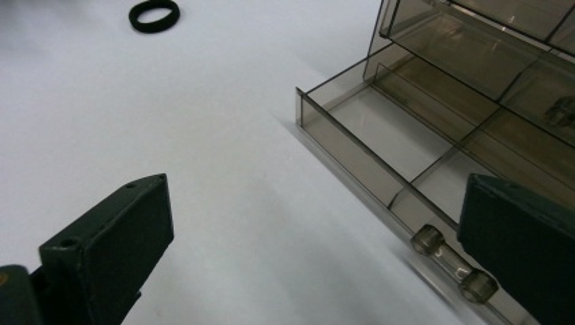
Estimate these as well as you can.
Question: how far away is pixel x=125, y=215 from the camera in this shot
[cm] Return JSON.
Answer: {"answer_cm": 6.5}

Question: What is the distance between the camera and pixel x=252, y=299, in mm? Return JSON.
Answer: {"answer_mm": 130}

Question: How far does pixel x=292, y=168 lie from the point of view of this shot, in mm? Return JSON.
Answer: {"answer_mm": 171}

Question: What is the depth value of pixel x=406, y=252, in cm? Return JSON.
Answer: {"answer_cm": 14.3}

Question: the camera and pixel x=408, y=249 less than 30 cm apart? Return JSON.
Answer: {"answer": true}

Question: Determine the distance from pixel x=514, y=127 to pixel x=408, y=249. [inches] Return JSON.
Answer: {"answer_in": 3.2}

